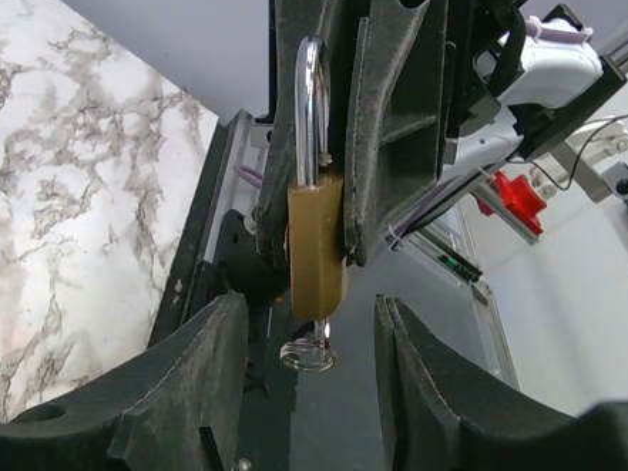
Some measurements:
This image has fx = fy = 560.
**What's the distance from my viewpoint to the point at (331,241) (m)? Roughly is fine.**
0.13 m

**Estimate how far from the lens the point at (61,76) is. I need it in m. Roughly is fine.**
0.58 m

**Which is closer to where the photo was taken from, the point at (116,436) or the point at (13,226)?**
the point at (116,436)

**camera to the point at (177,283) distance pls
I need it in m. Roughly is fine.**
0.52 m

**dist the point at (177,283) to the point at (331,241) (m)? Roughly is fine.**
0.42 m

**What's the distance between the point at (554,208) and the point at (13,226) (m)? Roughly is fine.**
2.91 m

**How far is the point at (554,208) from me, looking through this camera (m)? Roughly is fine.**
2.92 m

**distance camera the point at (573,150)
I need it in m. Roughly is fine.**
0.77 m

